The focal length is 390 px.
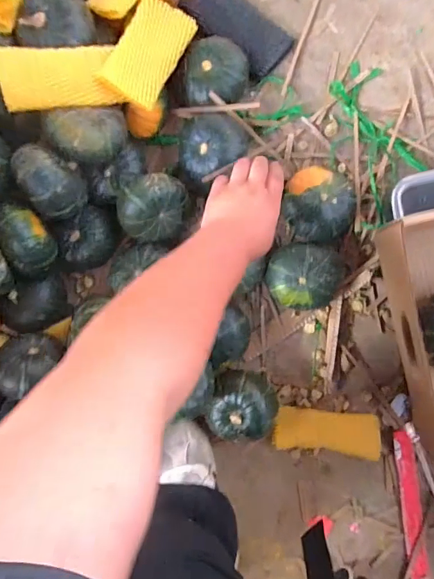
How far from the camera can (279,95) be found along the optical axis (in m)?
0.55

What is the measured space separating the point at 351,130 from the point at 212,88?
0.20 m

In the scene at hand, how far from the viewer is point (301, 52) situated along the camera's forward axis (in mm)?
540

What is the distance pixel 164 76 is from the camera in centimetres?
48.0

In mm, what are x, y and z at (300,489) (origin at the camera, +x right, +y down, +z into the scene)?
(122, 293, 565)

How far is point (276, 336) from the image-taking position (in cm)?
55.8

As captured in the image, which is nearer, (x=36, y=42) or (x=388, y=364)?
(x=36, y=42)

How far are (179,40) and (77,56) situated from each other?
0.424 feet

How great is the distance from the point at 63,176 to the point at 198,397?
0.30 m

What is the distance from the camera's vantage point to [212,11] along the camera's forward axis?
21.16 inches

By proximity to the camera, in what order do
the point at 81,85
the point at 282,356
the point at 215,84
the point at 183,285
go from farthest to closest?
the point at 282,356, the point at 215,84, the point at 81,85, the point at 183,285

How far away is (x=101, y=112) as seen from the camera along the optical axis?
0.47m

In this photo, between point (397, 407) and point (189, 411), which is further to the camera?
point (397, 407)

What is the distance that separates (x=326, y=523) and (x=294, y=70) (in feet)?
2.13

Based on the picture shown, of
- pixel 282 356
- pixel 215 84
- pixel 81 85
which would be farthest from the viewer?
pixel 282 356

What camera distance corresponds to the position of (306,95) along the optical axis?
0.54 meters

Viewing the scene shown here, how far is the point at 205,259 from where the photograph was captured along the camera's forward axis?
31.0cm

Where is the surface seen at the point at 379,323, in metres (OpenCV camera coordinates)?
(0.227, 0.047, 0.539)

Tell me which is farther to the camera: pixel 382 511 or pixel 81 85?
pixel 382 511

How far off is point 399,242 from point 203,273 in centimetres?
19.9

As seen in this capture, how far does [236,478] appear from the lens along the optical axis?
1.902 feet

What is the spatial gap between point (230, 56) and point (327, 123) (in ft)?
0.52

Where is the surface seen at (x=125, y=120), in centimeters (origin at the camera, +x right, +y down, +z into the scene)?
(-11.8, -21.8, 49.9)
